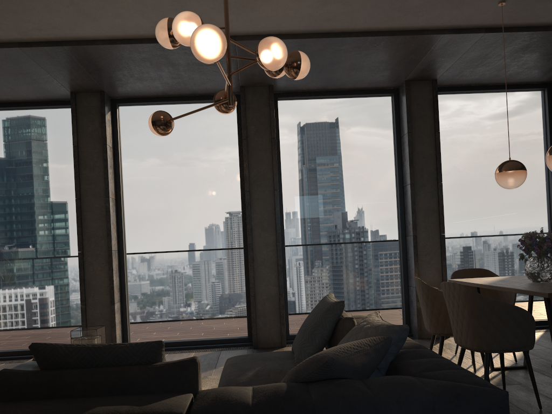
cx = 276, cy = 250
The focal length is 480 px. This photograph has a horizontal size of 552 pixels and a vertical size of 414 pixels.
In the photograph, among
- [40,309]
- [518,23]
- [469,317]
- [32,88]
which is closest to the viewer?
[469,317]

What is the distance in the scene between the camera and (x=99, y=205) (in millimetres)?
5401

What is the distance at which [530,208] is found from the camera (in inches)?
232

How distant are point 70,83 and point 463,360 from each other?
16.1 feet

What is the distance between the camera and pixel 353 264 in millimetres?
5788

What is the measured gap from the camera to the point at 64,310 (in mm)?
5641

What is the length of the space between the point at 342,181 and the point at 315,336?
322 cm

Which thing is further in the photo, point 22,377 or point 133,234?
point 133,234

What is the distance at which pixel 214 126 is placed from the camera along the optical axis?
5.73 metres

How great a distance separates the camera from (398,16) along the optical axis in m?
4.09

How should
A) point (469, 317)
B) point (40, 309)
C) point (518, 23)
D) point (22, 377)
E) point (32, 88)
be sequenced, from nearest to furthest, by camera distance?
point (22, 377)
point (469, 317)
point (518, 23)
point (32, 88)
point (40, 309)

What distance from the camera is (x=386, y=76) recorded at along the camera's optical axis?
5374 millimetres

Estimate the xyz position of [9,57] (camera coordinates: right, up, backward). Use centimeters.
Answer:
(-246, 178, -440)

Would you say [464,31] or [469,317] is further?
[464,31]

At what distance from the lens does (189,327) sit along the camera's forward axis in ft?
18.7

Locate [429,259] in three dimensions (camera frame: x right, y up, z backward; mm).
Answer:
(1796, -98, -5556)

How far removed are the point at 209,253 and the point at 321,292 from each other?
1.43m

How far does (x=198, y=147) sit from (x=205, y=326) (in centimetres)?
216

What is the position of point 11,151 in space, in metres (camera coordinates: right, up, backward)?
(-3.13, 1.17, -5.62)

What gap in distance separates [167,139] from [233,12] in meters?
2.16

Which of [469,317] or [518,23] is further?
[518,23]

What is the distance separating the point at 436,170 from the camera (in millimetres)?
5563

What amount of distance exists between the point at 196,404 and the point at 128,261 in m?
4.31
